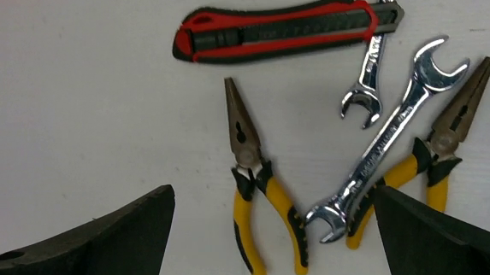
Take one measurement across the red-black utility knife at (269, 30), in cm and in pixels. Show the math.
Physical size: about 15.4 cm
Edge pixels: (174, 38), (399, 20)
Size in pixels = sqrt((399 - 174)^2 + (38 - 20)^2) = 226 px
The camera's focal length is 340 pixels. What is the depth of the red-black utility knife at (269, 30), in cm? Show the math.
Depth = focal length * physical size / size in pixels = 340 * 15.4 / 226 = 23.2 cm
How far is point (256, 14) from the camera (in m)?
0.226
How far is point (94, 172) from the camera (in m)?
0.296
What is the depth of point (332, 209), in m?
0.257
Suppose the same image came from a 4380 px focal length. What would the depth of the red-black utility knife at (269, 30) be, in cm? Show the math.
Depth = focal length * physical size / size in pixels = 4380 * 15.4 / 226 = 298.5 cm
